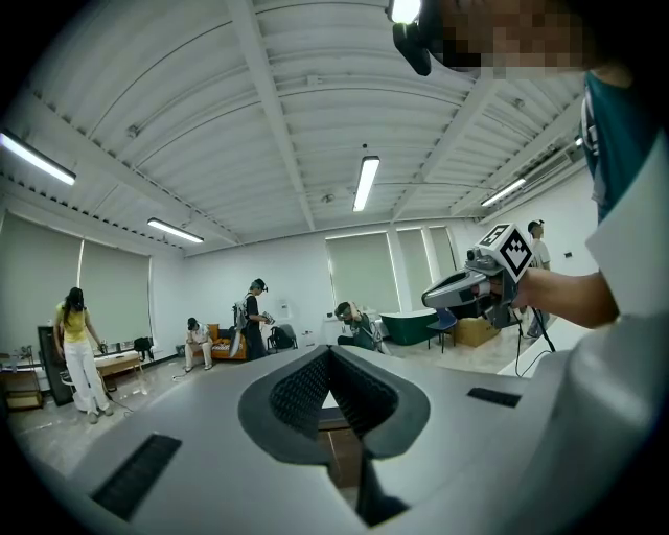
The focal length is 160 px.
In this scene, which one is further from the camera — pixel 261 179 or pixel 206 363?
pixel 206 363

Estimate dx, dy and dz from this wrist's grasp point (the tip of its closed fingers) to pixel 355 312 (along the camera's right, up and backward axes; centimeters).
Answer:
(38.7, -67.7, -233.0)

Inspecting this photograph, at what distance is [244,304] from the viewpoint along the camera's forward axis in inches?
87.91

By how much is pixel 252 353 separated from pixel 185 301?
10.791 feet

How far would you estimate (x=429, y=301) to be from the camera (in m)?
0.232

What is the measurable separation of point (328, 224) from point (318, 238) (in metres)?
0.471

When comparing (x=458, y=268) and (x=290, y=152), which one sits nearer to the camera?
(x=290, y=152)

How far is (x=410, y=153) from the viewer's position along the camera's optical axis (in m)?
1.776

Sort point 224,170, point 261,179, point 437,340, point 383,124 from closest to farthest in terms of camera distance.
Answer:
point 383,124 < point 224,170 < point 261,179 < point 437,340

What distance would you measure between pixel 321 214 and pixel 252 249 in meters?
1.986

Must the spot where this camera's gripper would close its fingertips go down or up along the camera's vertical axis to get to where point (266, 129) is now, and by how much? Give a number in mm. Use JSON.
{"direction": "up", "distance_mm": 1446}

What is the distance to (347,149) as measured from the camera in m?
1.691

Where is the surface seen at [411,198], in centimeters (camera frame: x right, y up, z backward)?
(154.2, 133.4, -270.3)

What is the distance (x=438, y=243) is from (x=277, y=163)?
170.67 inches

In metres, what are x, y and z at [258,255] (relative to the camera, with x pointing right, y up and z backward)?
(-1.828, 0.297, -3.781)

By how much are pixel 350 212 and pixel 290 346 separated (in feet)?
9.945

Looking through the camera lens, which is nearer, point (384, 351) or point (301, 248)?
point (384, 351)

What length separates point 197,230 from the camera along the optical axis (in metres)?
2.875

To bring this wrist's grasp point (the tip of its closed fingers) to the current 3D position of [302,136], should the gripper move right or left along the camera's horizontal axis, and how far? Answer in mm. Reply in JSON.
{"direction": "left", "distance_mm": 315}

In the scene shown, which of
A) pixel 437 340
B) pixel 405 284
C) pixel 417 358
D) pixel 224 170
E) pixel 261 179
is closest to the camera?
pixel 224 170

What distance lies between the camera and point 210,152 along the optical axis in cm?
126.5

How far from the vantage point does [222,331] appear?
3.407m

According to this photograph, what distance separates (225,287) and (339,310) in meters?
3.094

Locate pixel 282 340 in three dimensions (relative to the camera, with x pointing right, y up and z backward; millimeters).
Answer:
(-845, -1280, -2556)

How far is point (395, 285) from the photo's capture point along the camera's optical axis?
3760 millimetres

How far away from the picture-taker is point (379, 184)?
219.5 cm

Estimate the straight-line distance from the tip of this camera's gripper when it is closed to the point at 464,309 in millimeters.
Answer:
263
